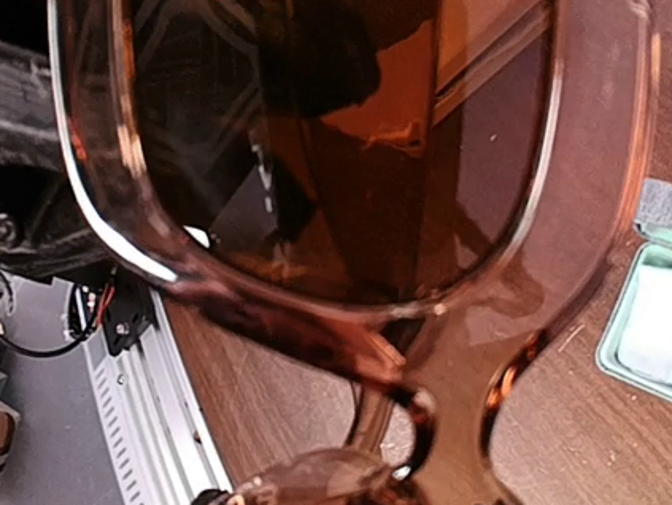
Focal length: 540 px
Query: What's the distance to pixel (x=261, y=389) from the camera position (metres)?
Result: Depth: 0.37m.
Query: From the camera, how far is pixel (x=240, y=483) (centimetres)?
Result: I'd say 35cm.
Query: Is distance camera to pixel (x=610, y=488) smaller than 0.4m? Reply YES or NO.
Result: YES
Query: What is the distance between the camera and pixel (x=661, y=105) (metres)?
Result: Close to 0.25m.
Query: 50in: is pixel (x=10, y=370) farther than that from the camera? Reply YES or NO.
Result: NO
